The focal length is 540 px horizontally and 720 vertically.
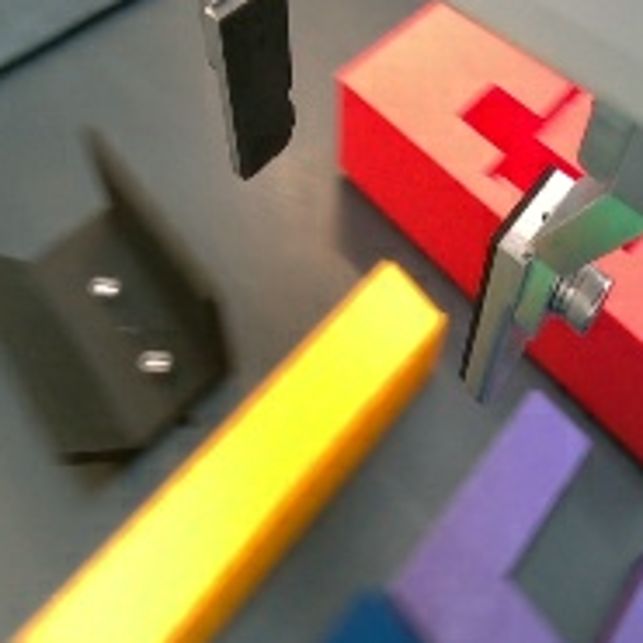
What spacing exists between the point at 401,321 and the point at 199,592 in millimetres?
126

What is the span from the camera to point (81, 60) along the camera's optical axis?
412 mm

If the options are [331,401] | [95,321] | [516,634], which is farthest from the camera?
[95,321]

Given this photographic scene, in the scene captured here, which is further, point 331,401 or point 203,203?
point 203,203

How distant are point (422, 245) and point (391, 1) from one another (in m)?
0.205

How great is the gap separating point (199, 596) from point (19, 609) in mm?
94

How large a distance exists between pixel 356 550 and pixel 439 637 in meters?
0.055

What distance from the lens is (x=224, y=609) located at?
220mm

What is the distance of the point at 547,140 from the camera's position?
0.304 meters

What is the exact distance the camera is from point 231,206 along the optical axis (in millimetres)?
343

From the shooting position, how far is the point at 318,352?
24.8 cm

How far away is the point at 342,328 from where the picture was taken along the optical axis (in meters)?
0.254

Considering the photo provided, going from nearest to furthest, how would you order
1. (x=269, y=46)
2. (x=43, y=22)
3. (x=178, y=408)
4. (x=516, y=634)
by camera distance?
(x=269, y=46)
(x=516, y=634)
(x=178, y=408)
(x=43, y=22)

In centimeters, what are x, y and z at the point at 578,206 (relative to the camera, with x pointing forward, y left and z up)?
(10.7, -5.1, 1.7)

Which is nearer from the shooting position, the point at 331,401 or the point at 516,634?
the point at 516,634

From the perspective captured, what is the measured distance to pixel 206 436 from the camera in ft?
0.887

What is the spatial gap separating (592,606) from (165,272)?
238 mm

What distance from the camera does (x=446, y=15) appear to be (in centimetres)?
34.3

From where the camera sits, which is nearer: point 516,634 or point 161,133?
point 516,634

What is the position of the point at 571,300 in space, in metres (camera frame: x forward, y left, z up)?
(0.117, -0.055, 0.003)

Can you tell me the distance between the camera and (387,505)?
0.253 meters

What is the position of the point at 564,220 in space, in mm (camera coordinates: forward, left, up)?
(109, -49, 15)

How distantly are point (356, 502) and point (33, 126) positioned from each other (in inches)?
11.65
